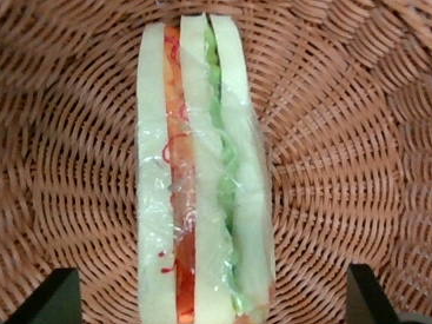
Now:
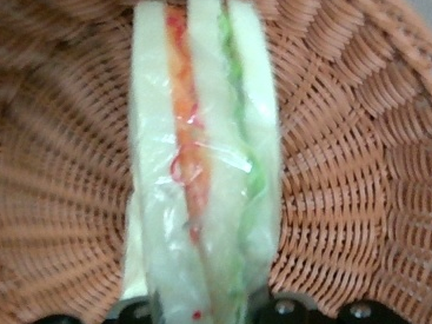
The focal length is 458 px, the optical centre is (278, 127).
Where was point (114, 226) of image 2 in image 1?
hidden
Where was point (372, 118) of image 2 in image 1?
[369, 69]
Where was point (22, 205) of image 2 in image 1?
[64, 214]
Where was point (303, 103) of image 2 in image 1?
[301, 68]
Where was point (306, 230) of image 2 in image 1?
[328, 186]
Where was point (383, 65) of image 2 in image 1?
[366, 14]
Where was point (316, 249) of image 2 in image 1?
[341, 202]
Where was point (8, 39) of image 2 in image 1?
[21, 62]
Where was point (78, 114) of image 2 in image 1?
[97, 120]
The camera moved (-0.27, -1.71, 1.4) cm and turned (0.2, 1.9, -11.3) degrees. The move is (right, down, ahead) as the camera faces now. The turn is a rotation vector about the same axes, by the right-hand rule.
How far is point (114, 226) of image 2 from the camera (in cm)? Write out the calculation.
Same point in image 1: hidden, so can't triangulate
Depth ≈ 24.9 cm
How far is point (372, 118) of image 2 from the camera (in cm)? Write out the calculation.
Same point in image 1: (369, 69)
Lens distortion: small
With the camera's turn undone = (369, 69) rotated by (-0.2, -1.9, 11.3) degrees = (363, 88)
Parallax in y = 88 - 118 = -30 px
Pixels from centre = 88 - 127 = -39 px
Depth = (focal length * move down - pixels from centre * move ahead) / parallax = (458 * (-1.71) - (-39) * 1.4) / (-30) = (-783.18 - (-54.6)) / (-30) = -728.58 / (-30) = 24.3 cm
